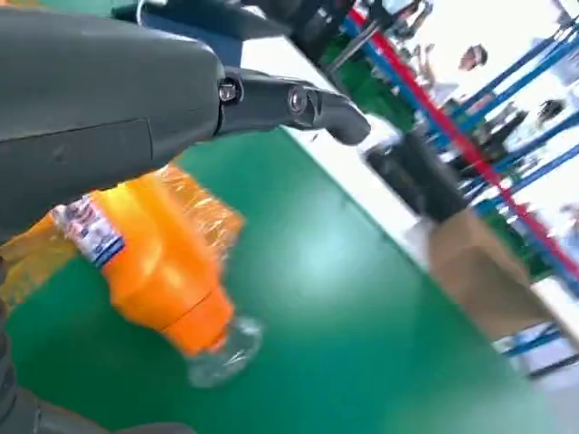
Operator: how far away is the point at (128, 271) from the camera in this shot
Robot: about 25.8 cm
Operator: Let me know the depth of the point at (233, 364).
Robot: about 29.5 cm
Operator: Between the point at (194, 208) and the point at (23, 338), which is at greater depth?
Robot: the point at (194, 208)
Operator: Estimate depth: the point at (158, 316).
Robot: about 26.9 cm
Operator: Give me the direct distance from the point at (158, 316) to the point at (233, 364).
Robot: about 7.1 cm
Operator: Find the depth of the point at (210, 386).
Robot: about 31.0 cm
